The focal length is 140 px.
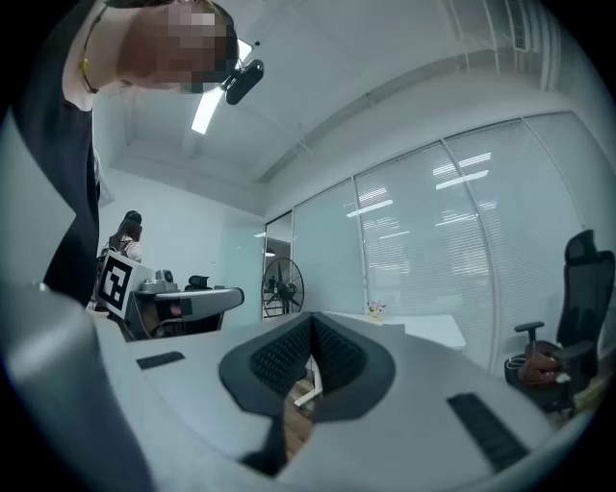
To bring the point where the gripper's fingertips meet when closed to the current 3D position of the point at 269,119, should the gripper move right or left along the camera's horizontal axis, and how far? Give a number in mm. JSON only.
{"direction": "left", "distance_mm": 604}

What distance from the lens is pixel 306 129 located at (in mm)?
1958

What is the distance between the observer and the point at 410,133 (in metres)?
1.206

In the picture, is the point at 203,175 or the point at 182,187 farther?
the point at 203,175

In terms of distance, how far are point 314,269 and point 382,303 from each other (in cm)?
87.4

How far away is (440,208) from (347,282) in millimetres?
1096

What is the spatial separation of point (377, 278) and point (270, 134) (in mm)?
2660

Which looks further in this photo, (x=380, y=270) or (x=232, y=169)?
(x=232, y=169)

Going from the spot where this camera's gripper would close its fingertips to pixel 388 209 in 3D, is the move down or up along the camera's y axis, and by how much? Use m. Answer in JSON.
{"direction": "up", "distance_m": 0.364}

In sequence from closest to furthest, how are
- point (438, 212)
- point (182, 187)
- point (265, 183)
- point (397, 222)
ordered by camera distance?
1. point (438, 212)
2. point (397, 222)
3. point (182, 187)
4. point (265, 183)

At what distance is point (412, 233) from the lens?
110.6 centimetres

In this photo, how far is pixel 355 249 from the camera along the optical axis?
1.463 meters

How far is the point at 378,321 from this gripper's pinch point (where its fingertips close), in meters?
1.159

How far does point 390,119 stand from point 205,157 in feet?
10.719

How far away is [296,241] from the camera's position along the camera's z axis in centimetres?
210.2

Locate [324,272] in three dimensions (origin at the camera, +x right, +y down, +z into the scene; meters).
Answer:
(0.159, 0.356, 1.650)

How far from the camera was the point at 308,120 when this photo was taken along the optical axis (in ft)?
5.973

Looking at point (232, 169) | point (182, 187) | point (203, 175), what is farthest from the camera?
point (232, 169)

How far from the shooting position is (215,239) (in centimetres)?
217.7

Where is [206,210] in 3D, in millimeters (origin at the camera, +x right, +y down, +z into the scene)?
(-1808, -533, 2164)

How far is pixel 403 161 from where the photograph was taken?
4.119 ft

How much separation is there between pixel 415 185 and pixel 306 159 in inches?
75.56

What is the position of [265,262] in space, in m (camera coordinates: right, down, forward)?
(-0.863, 0.397, 2.637)

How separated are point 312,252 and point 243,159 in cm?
235.8

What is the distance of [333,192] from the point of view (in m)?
1.843

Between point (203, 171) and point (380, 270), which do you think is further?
point (203, 171)

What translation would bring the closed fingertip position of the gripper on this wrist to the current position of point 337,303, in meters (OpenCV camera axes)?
(0.283, 0.596, 1.341)
